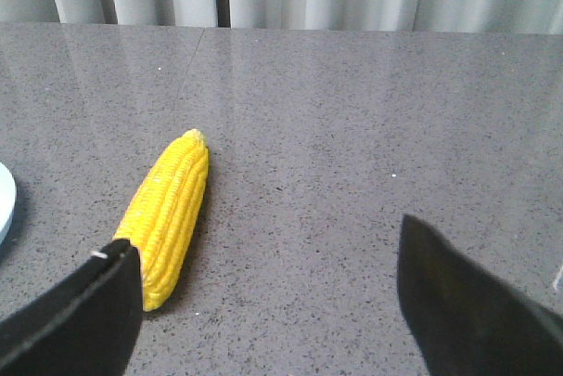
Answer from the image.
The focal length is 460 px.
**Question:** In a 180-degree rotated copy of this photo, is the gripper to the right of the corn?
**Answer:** No.

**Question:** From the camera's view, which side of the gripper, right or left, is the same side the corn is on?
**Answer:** Left.

